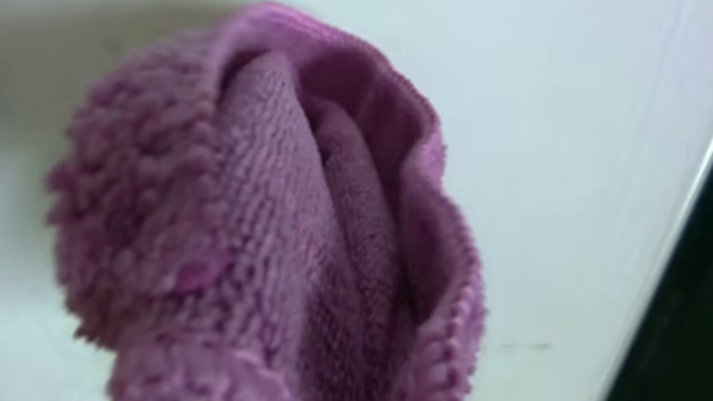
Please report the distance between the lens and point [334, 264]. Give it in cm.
10.3
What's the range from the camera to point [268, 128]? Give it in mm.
106
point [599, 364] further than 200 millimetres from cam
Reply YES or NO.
YES
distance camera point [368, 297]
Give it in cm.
10.7
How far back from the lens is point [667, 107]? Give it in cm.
25.2
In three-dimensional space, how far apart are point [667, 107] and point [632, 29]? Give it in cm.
5.1
